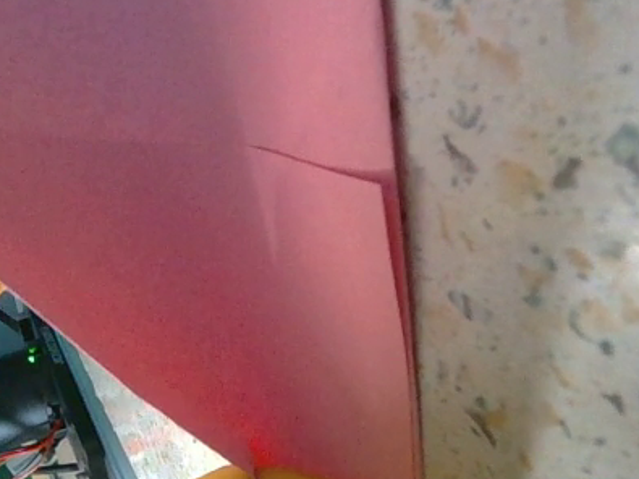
- the paper located at 133,110 depth value: 70mm
- depth of point 105,141: 71mm
- depth order point 104,379 vs point 110,337 - farther: point 104,379
- real distance point 12,452 to the paper located at 133,110: 408mm
- depth excess of point 12,452 over point 411,190: 336mm
- Euclidean distance point 110,337 to point 321,434: 30mm
- point 400,327 camera range: 68mm
- point-to-point distance point 400,327–point 411,190: 15mm
